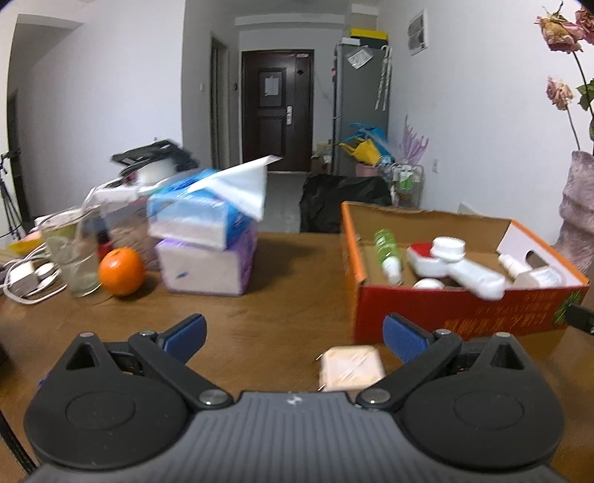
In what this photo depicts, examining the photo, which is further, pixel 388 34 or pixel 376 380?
pixel 388 34

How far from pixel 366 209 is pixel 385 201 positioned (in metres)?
1.061

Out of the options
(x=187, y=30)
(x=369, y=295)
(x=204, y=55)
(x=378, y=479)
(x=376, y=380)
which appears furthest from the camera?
(x=204, y=55)

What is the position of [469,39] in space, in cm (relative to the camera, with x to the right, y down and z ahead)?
(90.3, -108.3, 92.2)

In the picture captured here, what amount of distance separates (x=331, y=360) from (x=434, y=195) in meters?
1.709

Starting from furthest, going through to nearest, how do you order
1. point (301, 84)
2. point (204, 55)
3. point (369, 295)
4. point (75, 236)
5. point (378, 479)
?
1. point (301, 84)
2. point (204, 55)
3. point (75, 236)
4. point (369, 295)
5. point (378, 479)

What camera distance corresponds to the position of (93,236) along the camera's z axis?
29.9cm

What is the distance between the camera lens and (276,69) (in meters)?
3.759

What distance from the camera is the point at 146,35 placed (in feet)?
5.724

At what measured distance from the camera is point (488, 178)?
1024mm

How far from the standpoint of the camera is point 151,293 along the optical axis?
314 mm

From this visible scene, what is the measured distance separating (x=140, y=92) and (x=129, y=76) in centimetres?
23.0

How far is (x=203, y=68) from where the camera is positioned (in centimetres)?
245.7

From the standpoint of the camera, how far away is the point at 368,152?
2329 mm

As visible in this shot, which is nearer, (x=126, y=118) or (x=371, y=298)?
(x=371, y=298)

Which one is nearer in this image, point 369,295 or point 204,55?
point 369,295

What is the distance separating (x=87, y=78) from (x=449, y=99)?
10.642 ft

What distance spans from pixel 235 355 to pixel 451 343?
199mm

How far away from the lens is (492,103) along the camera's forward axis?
896 millimetres

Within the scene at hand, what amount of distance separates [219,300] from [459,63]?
1.667 m

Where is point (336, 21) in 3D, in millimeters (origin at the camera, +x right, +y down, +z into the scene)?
(610, -3423, 3139)

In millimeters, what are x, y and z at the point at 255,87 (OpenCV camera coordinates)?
(-648, -2566, 3886)

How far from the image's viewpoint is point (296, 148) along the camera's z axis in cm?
433.7
